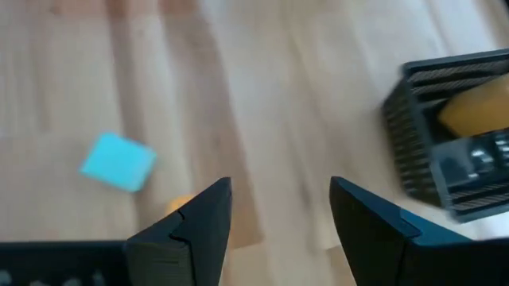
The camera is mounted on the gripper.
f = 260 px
In a horizontally flipped copy of this photo, which side of the orange block at (473, 112) would the teal cube at (118, 161) be on: right or left?
=> right
Turn this picture upside down. Is the teal cube at (118, 161) then on the right or left of the orange block at (473, 112)?
=> right
